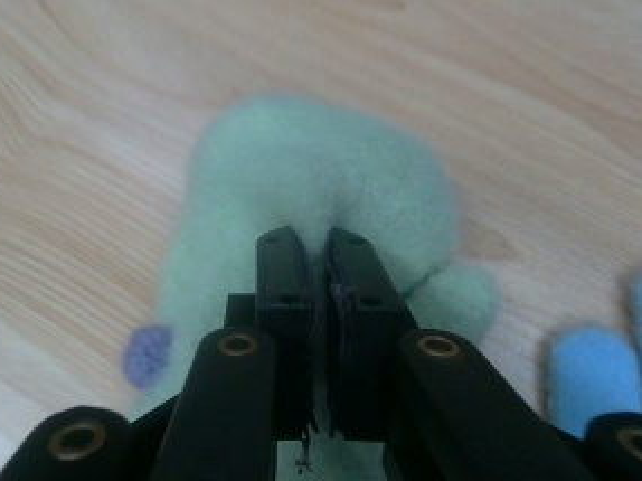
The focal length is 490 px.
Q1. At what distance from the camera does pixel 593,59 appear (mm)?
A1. 168 mm.

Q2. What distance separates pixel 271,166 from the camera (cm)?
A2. 9.9 cm from the camera.

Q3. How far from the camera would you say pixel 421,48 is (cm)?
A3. Approximately 16.5 cm.

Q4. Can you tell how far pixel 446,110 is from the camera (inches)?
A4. It's roughly 6.2 in from the lens.

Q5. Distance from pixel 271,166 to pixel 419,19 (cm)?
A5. It comes to 10.2 cm.

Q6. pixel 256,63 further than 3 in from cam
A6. Yes.

